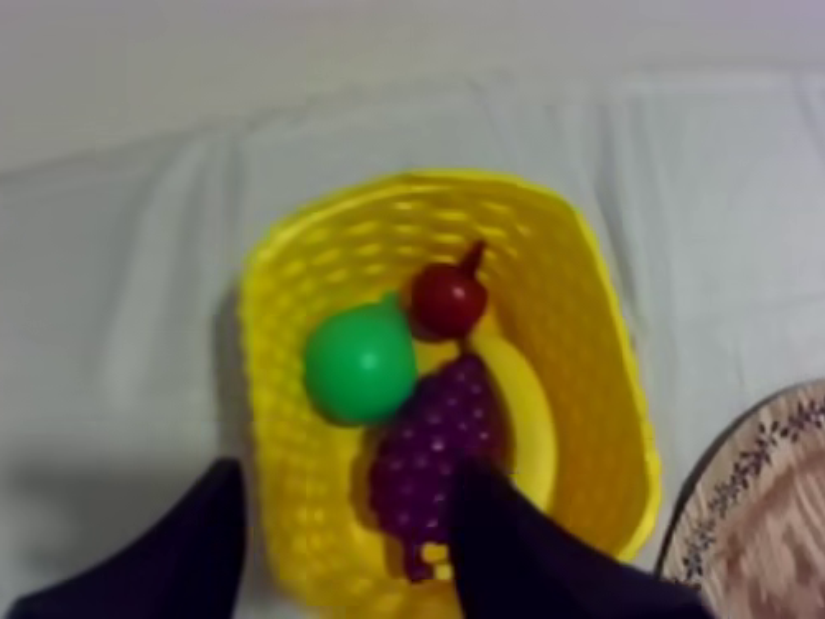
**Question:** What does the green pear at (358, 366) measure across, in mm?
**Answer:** 69 millimeters.

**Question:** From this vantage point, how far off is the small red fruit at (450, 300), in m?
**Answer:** 0.392 meters.

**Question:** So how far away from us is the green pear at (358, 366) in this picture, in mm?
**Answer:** 366 millimeters.

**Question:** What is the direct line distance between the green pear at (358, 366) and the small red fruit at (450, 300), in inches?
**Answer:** 2.9 inches.

